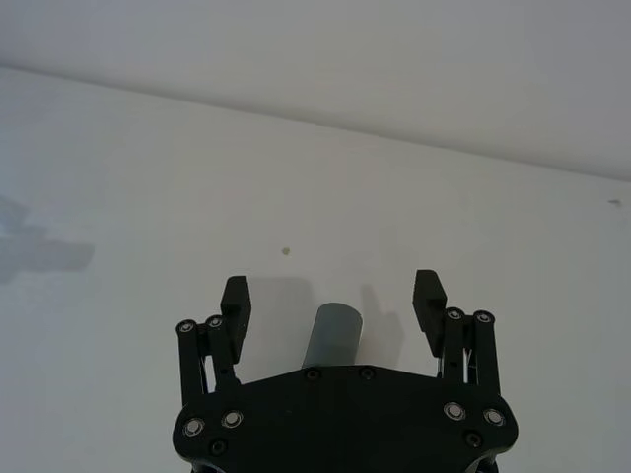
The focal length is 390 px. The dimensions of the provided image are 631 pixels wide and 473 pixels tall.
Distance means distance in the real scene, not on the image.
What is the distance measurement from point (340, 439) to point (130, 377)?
18.3 centimetres

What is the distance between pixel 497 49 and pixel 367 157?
0.137 meters

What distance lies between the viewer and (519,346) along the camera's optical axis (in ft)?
0.822

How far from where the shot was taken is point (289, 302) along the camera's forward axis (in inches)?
10.67

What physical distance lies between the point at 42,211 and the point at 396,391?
1.013 feet

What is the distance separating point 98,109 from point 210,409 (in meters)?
0.382

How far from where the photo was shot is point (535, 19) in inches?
11.23

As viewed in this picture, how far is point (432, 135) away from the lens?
15.39 inches

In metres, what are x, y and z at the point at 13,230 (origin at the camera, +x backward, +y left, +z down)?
(-0.285, 0.226, -0.005)

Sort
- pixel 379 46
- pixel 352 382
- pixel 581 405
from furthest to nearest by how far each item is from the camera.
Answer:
1. pixel 379 46
2. pixel 581 405
3. pixel 352 382

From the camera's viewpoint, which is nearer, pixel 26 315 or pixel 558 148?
pixel 26 315

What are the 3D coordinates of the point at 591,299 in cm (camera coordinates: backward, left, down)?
(-27.2, -19.4, 4.5)

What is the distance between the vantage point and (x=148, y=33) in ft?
1.253

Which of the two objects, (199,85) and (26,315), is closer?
(26,315)

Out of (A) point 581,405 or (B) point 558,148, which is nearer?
(A) point 581,405

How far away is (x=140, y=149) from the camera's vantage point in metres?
0.351

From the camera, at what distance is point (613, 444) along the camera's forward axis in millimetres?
219

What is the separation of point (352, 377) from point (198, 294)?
0.179m

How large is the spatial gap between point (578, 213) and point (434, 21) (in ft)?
0.653

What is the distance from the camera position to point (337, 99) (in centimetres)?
38.8

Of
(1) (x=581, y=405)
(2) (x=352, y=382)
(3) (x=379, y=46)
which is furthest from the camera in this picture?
(3) (x=379, y=46)

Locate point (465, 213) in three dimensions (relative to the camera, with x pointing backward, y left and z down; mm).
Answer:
(-324, -124, -19)

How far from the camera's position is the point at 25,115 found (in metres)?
0.378
